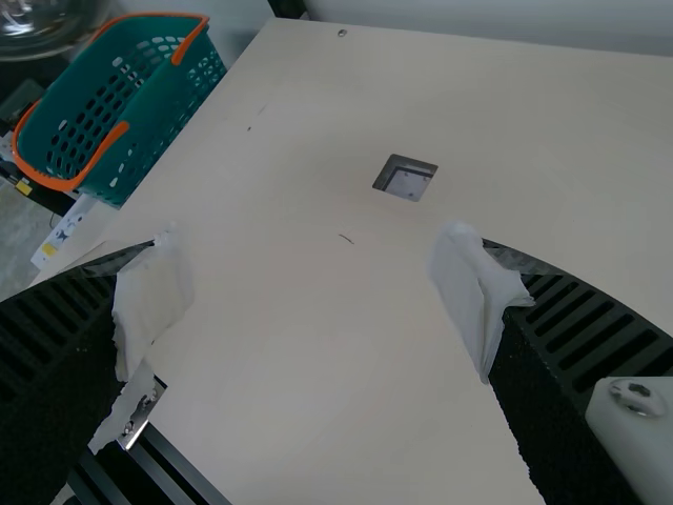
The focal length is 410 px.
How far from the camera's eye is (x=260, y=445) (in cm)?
39.4

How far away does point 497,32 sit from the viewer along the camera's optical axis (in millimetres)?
529

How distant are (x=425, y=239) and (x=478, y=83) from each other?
212mm

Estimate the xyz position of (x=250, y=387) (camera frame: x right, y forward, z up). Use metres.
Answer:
(-0.089, 0.423, -0.139)

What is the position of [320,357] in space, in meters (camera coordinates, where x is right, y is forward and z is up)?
(-0.017, 0.412, -0.105)

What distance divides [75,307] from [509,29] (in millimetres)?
594

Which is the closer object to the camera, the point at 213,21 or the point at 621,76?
the point at 621,76

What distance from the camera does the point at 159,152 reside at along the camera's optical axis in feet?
2.222

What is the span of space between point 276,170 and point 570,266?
1.174ft

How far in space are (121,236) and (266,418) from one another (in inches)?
14.17

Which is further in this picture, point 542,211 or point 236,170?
point 236,170

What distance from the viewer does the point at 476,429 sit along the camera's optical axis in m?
0.340

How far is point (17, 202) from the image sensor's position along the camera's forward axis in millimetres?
1947

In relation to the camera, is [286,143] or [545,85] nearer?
[545,85]

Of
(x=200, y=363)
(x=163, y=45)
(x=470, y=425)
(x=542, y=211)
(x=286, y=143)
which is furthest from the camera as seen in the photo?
(x=163, y=45)

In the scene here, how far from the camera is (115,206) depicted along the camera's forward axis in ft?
2.222

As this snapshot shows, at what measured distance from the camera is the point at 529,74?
470 millimetres

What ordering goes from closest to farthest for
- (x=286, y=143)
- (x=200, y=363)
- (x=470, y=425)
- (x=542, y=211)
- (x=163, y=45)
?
(x=470, y=425) < (x=542, y=211) < (x=200, y=363) < (x=286, y=143) < (x=163, y=45)

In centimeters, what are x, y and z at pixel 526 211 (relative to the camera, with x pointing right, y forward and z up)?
(18.6, 40.4, 3.9)

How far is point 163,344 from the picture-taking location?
1.583 ft

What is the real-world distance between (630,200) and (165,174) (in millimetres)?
585

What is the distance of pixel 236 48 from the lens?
0.901m

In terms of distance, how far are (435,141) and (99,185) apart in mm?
498
